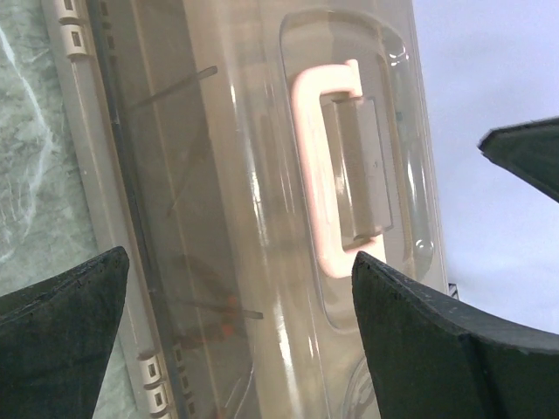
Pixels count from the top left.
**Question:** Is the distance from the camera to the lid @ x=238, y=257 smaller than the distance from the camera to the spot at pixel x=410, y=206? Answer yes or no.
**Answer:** yes

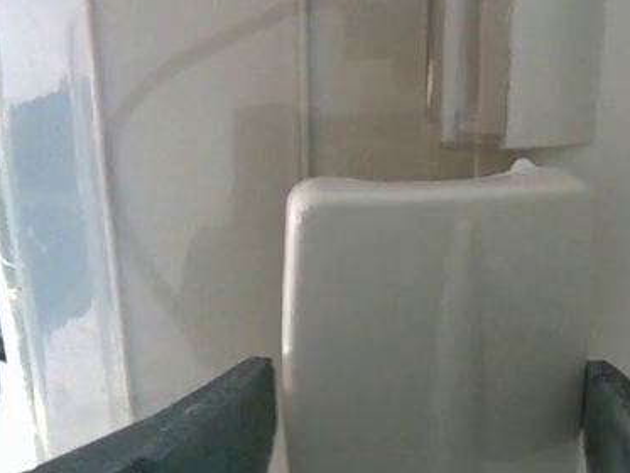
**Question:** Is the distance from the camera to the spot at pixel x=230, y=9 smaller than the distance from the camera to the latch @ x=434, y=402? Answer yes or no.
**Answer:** no

